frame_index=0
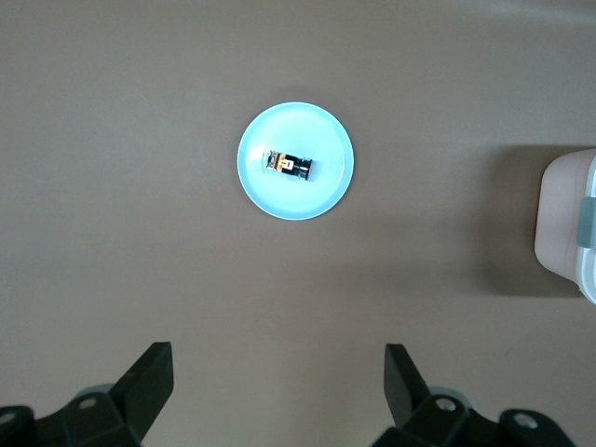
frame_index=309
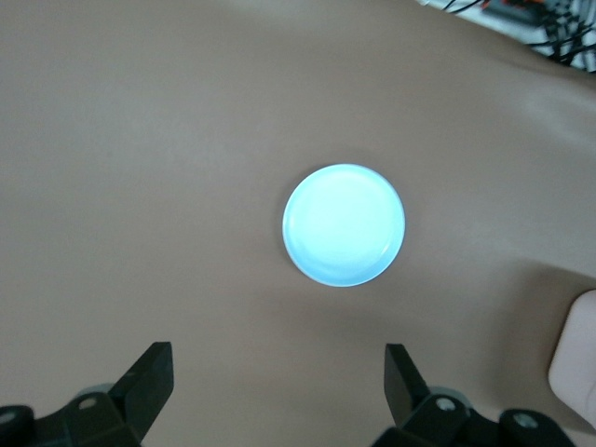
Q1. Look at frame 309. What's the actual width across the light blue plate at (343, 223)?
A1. about 18.7 cm

